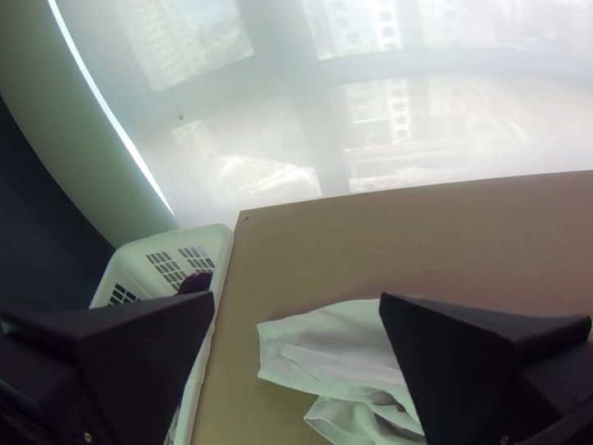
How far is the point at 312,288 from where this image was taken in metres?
0.436

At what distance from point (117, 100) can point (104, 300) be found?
1.830 ft

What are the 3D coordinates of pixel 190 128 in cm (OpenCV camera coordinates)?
(-29.0, -26.0, 71.2)

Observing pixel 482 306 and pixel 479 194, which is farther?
pixel 479 194

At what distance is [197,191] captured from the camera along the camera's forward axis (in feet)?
2.911

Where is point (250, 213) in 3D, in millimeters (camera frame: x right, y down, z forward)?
(-98, -19, 605)

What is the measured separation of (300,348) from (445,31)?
2.227 ft

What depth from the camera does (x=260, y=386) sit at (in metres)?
0.346

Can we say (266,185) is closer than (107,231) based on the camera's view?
Yes

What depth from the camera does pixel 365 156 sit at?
73.2cm

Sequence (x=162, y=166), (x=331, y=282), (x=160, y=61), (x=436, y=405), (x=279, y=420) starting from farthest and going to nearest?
(x=162, y=166) > (x=160, y=61) > (x=331, y=282) > (x=279, y=420) > (x=436, y=405)

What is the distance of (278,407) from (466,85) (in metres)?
0.755

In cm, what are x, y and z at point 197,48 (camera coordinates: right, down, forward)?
(-23.0, -40.7, 54.3)

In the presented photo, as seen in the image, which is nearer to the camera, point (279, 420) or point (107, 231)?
point (279, 420)

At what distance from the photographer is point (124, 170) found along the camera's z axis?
33.48 inches

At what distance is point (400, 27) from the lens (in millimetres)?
473

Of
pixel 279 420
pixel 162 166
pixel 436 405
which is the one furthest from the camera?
pixel 162 166

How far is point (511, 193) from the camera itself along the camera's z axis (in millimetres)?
437

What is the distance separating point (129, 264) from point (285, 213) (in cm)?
47.0

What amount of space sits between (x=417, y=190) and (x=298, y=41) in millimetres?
403

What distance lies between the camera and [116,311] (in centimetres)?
6.1

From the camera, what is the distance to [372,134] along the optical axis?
2.233 ft

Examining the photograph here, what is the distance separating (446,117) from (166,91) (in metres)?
0.720
